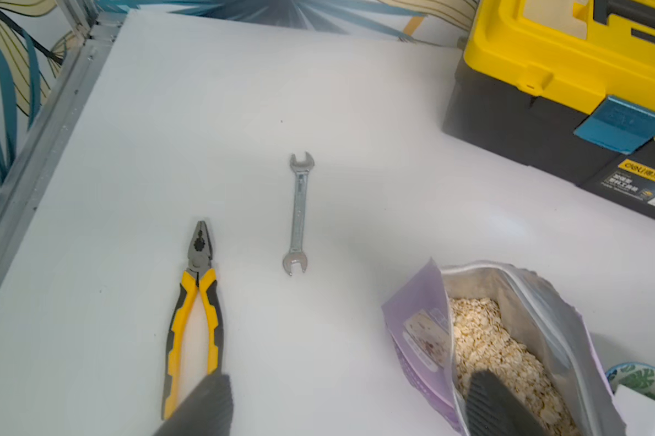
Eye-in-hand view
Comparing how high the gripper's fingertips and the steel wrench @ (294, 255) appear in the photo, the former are lower.
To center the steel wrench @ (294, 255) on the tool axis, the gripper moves 5.9 cm to the left and 17.2 cm down.
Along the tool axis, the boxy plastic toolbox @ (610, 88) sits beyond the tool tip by 31.2 cm.
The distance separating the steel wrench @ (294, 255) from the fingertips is 32.5 cm.
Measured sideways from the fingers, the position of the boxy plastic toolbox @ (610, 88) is 26.8 cm to the right.
